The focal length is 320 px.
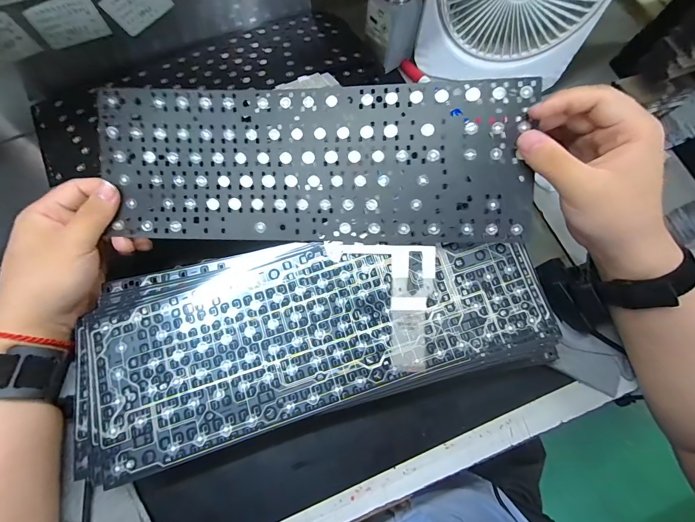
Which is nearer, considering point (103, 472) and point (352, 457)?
point (103, 472)

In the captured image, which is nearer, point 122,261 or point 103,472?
point 103,472

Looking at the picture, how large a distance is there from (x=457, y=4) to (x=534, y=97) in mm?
222

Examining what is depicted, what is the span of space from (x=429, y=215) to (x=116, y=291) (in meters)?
0.265

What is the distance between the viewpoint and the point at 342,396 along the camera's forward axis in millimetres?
240

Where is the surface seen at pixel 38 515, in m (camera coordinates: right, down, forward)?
(-0.225, 0.185, 0.229)

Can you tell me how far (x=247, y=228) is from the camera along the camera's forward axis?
264mm

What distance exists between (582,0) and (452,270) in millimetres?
339

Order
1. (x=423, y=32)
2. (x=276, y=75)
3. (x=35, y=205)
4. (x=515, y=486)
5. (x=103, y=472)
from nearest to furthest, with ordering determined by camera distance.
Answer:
1. (x=103, y=472)
2. (x=35, y=205)
3. (x=276, y=75)
4. (x=423, y=32)
5. (x=515, y=486)

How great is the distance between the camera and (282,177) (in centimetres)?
26.1

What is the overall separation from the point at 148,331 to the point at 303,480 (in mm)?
179

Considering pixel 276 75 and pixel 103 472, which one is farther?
pixel 276 75

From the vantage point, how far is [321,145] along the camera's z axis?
0.837ft

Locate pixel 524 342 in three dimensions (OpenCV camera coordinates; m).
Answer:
(0.140, 0.065, 0.251)

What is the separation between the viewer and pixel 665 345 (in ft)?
0.857

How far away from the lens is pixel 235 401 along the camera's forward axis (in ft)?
0.777

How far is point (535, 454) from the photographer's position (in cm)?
52.3

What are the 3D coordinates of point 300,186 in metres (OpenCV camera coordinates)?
(-0.039, -0.061, 0.259)

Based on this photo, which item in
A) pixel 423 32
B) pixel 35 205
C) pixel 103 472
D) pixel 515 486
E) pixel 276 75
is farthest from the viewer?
pixel 515 486

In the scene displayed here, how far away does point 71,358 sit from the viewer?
25.5 centimetres

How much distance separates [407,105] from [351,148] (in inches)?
2.09

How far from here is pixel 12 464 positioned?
8.60 inches

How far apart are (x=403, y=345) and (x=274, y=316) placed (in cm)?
10.6
